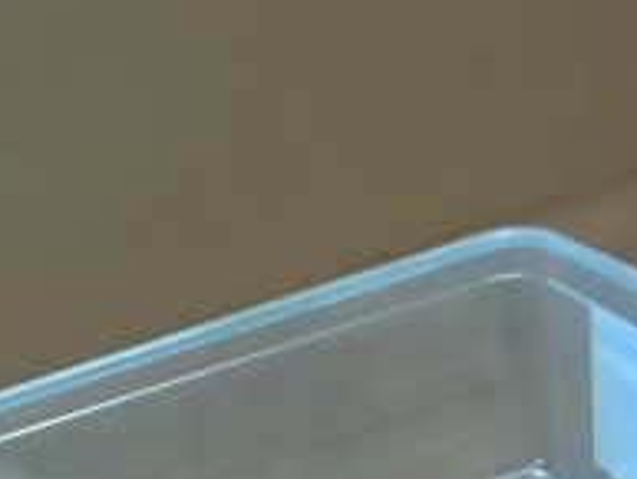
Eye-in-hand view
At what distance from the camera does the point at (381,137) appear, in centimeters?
65.9 cm
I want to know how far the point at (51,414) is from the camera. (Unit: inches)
15.3 in
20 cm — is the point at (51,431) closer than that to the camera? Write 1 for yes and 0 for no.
0
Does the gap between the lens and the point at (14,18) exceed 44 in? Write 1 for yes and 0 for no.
0
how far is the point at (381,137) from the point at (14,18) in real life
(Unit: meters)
0.224 m
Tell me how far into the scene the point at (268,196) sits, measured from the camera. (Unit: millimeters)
643 mm
